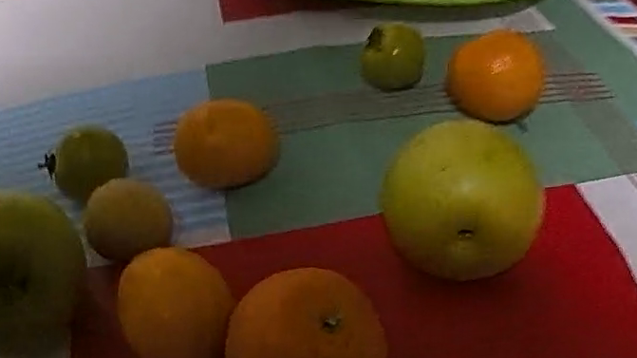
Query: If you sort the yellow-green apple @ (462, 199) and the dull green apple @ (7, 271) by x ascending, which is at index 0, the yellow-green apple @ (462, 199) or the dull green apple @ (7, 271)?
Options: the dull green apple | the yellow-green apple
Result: the dull green apple
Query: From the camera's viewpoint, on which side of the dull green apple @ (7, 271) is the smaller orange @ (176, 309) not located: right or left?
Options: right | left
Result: left
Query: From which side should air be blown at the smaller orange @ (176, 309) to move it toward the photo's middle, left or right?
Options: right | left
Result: left
